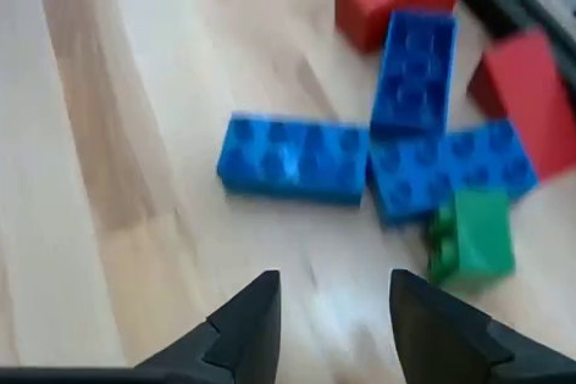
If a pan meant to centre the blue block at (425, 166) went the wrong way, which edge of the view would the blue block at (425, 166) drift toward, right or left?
Right.
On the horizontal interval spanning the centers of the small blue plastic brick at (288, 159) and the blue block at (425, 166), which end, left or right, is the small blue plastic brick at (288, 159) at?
Left.
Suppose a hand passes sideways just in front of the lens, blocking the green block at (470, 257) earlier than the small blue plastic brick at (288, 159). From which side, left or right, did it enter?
Right.
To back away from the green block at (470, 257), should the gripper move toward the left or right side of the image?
Left.
